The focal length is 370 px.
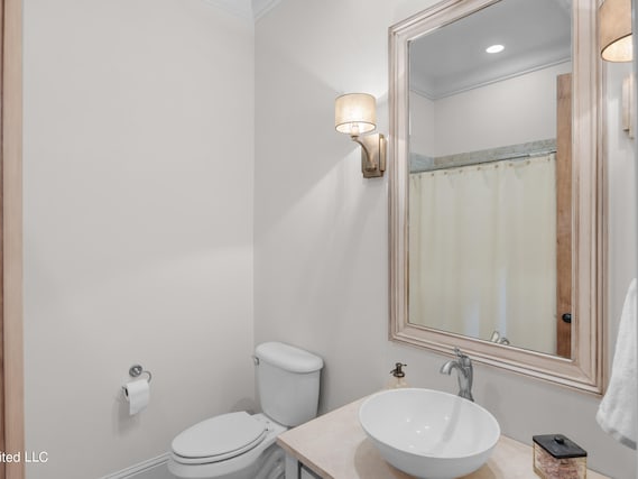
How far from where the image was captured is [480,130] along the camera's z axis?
1297 millimetres

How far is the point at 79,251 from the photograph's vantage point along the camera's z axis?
5.31ft

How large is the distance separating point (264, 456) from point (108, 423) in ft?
2.45

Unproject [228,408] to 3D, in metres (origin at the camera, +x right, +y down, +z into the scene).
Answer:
(-0.53, 0.98, 2.11)

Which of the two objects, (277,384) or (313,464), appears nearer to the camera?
(313,464)

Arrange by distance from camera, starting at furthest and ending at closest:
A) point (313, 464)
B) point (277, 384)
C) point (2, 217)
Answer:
point (277, 384)
point (313, 464)
point (2, 217)

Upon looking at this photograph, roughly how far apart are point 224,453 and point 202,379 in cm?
59

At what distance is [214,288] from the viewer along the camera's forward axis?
206 centimetres

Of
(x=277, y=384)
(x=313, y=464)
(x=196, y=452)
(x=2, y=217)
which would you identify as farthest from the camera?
(x=277, y=384)

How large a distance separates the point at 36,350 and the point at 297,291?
1.17 m

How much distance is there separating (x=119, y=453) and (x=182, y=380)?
0.41 metres

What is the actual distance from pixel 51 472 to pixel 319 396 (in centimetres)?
120

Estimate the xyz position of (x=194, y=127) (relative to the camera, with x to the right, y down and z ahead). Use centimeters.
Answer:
(-68, -61, 198)

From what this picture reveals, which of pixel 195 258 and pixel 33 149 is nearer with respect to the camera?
pixel 33 149

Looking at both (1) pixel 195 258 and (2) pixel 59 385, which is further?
(1) pixel 195 258

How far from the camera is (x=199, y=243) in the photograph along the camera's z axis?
78.6 inches

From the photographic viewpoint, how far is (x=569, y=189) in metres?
1.08

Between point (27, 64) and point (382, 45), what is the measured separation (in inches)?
57.5

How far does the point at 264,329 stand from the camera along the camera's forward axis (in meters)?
2.16

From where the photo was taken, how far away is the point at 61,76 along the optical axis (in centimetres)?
156

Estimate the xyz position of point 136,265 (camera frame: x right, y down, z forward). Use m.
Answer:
(-0.90, 0.13, 1.78)

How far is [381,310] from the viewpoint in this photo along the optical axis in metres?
1.55

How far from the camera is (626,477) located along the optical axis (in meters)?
0.96
